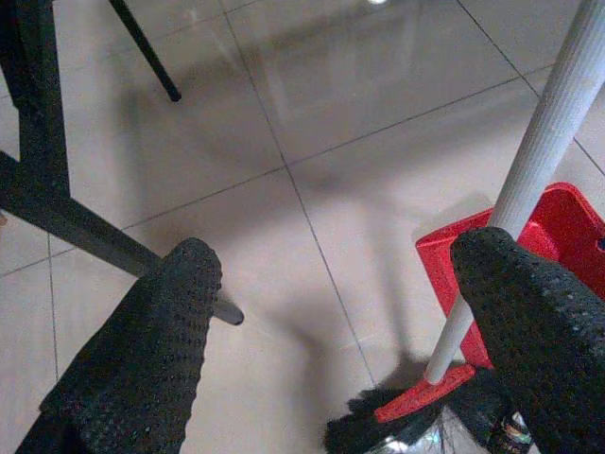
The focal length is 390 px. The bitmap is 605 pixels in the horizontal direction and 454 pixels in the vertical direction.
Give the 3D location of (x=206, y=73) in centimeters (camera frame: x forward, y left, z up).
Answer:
(95.0, 24.6, 38.9)

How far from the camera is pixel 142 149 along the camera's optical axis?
89.4 cm

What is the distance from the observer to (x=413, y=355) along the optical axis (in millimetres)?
646

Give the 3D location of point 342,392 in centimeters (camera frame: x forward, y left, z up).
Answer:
(64.2, -6.3, -27.4)

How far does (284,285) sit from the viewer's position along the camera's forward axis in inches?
28.60

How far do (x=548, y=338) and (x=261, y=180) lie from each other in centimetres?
78.0

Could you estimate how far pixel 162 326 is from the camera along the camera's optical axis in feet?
0.223

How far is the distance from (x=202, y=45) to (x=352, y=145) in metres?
0.500

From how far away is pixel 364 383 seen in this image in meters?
0.641

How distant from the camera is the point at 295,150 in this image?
836mm

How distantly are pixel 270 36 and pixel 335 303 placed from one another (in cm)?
69.3

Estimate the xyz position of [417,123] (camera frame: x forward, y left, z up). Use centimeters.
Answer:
(81.8, -24.1, 22.7)

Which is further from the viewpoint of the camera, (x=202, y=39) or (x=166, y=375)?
(x=202, y=39)

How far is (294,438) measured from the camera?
626mm

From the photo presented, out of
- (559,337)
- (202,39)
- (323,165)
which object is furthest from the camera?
(202,39)

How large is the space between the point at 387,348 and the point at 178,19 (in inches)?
39.32

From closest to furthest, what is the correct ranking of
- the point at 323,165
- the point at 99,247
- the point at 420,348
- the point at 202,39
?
the point at 99,247, the point at 420,348, the point at 323,165, the point at 202,39

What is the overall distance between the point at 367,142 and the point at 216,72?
42.7 cm

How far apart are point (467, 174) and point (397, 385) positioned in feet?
1.389

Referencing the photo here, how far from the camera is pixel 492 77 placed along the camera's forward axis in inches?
32.81

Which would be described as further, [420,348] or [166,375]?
[420,348]

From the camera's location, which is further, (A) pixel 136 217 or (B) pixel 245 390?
(A) pixel 136 217

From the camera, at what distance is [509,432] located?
22.14 inches
